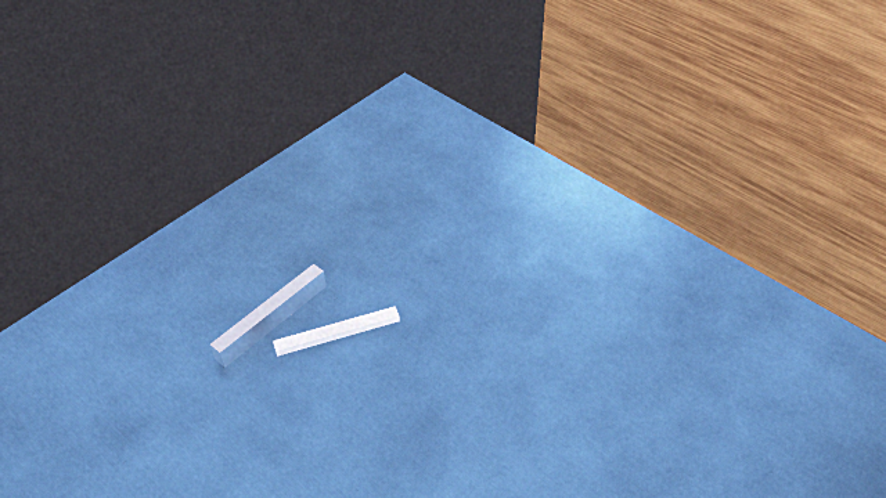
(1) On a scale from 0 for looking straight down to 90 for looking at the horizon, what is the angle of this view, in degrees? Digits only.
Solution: 43
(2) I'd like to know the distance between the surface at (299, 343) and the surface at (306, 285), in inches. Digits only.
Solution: 2
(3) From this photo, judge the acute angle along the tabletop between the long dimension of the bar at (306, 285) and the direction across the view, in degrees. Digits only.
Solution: 49
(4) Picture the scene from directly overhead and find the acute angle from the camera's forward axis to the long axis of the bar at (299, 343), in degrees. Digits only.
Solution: 72
